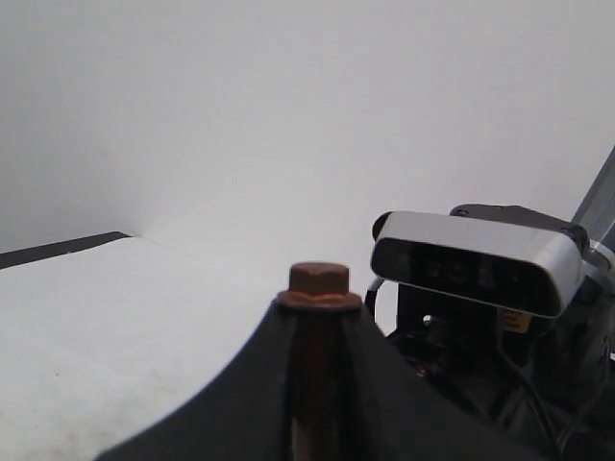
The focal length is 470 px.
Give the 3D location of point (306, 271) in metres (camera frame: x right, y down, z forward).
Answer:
(-0.001, 0.015, 0.114)

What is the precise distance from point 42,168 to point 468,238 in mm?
947

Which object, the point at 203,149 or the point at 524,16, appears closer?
the point at 524,16

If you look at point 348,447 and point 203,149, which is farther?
point 203,149

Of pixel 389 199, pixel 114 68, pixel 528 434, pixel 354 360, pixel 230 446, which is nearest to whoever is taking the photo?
pixel 230 446

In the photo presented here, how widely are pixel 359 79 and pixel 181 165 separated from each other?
13.35 inches

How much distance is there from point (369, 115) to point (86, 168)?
54.4cm

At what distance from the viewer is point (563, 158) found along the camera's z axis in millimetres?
599

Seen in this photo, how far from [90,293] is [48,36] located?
0.515 metres

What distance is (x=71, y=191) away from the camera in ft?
2.977

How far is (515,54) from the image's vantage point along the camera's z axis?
59.2cm

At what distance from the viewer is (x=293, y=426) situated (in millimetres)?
109

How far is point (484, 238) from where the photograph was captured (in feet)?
0.545

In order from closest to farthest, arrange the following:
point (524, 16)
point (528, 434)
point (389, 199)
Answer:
point (528, 434) < point (524, 16) < point (389, 199)

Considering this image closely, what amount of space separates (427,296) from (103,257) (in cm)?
65.1

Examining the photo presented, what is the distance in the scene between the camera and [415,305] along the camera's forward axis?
0.209m

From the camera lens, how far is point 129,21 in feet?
2.576

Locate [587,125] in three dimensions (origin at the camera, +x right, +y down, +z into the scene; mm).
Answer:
(338, -103, 581)

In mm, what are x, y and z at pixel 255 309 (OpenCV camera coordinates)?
(-78, 145, 691)

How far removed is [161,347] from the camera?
0.534m

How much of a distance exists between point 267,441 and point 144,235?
85.1 centimetres

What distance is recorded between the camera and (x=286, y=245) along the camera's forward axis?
766mm

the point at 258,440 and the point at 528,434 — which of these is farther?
the point at 528,434
